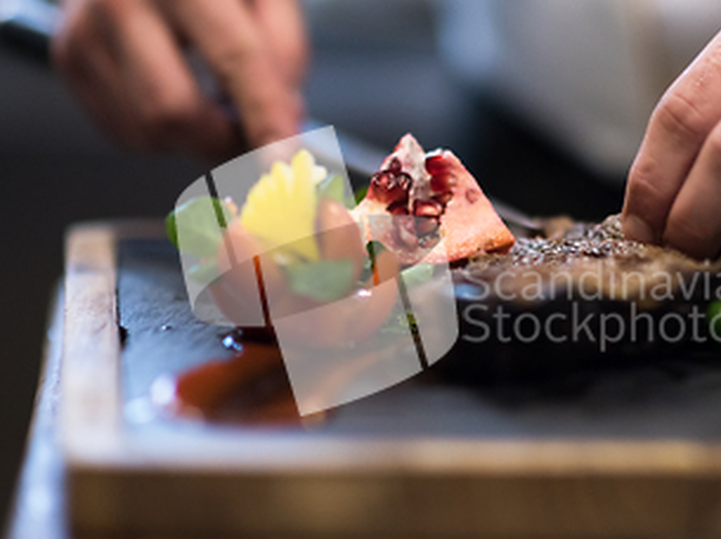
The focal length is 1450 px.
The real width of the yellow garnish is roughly 32 mm.
